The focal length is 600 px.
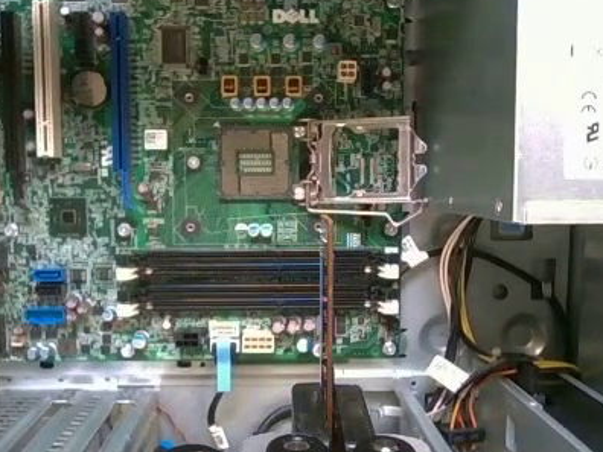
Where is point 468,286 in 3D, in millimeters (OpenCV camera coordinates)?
(102, 38, 372)

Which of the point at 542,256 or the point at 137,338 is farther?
the point at 542,256

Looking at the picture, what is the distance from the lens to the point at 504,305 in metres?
0.375

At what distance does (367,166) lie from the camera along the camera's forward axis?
13.94 inches

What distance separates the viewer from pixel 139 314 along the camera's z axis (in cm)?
34.6

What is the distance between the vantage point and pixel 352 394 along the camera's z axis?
0.157 metres

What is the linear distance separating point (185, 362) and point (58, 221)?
11.4 centimetres

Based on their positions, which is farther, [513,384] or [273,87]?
[273,87]

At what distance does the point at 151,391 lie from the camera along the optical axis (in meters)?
0.366

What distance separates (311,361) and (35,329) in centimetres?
16.5

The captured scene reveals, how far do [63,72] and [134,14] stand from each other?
2.07 inches

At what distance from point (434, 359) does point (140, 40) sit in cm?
24.8

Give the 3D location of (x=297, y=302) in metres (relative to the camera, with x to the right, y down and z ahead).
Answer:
(-0.002, 0.045, 0.352)

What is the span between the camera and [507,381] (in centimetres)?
32.5

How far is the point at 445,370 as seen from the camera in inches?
13.42

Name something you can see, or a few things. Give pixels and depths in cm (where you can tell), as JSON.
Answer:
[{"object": "ram", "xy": [326, 300]}, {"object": "processor socket", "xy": [361, 155], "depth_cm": 35.4}]

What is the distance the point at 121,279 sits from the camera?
0.334 m

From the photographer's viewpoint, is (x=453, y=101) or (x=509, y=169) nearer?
(x=509, y=169)
